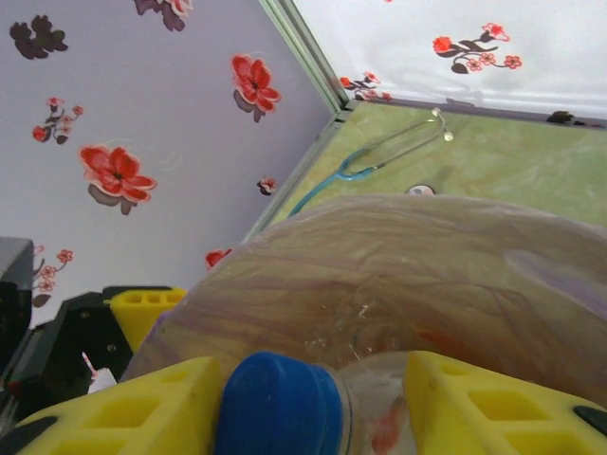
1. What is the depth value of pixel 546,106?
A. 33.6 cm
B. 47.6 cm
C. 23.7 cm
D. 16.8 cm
B.
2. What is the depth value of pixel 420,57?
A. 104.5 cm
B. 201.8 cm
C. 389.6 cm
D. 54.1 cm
D.
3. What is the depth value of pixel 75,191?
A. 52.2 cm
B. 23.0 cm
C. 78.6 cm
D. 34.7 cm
A.
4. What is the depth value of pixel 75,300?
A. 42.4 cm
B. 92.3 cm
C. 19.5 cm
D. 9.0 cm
C.
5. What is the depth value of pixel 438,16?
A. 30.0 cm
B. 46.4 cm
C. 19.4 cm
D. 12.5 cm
B.
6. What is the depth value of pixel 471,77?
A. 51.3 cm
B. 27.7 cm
A.
